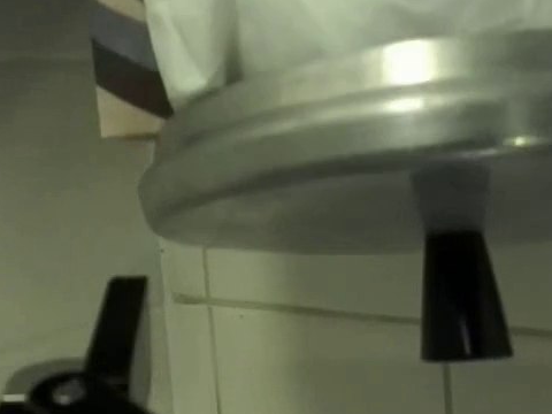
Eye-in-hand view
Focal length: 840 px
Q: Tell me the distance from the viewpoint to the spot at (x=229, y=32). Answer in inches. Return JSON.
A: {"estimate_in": 6}
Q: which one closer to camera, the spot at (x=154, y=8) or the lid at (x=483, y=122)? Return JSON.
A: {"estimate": "lid at (x=483, y=122)"}
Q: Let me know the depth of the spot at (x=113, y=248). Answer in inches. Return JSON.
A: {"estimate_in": 14}
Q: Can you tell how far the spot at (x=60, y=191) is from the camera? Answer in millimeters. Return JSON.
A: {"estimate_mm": 339}
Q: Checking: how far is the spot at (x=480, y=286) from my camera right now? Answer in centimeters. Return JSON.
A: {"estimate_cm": 20}
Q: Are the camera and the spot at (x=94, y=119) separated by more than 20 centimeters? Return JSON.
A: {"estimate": true}
